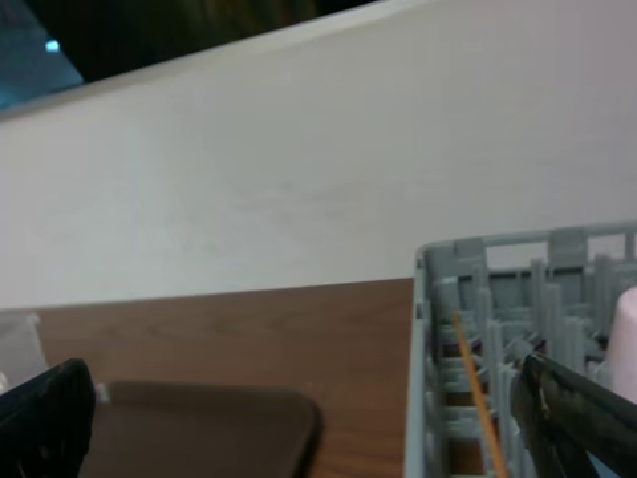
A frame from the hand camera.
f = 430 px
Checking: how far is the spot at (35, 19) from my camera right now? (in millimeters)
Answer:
Approximately 687 millimeters.
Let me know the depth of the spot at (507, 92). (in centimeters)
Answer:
Maybe 53.1 centimeters.
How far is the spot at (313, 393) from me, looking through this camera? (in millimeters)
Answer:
The camera is 437 millimeters from the spot at (313, 393).
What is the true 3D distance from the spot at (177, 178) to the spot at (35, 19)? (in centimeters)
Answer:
About 36.8 centimeters apart.
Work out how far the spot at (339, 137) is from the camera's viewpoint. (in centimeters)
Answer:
Close to 59.6 centimeters.
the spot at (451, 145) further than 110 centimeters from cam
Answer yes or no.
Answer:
No
